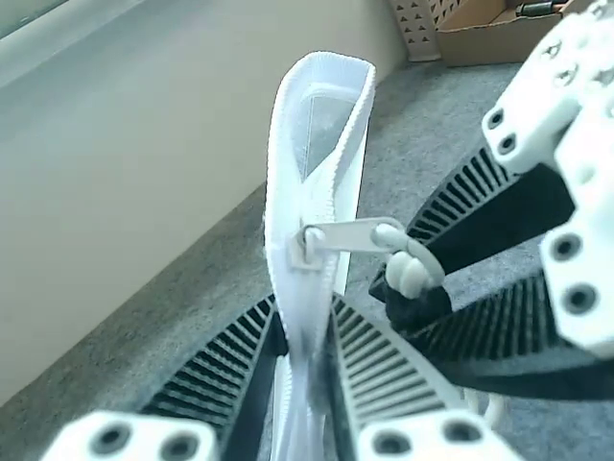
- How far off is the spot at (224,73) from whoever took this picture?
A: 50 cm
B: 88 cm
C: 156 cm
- A
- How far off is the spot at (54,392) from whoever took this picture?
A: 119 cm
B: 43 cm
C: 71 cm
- B
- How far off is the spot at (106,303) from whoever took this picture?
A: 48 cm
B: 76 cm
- A
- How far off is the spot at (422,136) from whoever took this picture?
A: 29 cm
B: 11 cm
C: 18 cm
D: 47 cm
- D
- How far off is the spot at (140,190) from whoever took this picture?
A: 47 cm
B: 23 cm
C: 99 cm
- A
